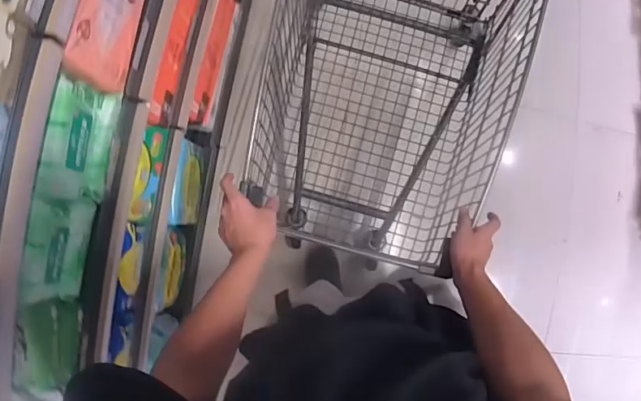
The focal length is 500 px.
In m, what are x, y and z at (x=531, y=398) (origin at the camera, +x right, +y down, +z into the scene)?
(0.202, 0.191, 0.420)

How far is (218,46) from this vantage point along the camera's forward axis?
1246 millimetres

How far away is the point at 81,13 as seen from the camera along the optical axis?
0.630 m

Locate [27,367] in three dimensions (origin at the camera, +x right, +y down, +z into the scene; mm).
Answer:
(-457, 274, 663)

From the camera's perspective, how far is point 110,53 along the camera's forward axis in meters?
0.755

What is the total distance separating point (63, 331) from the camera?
29.52 inches

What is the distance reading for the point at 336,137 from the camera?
104.2 centimetres

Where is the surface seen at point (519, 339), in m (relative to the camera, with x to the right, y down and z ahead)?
(0.219, 0.154, 0.505)

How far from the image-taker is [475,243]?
690mm

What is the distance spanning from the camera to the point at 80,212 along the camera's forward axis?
0.764m

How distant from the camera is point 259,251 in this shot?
2.168ft

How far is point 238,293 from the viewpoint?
1.938 feet
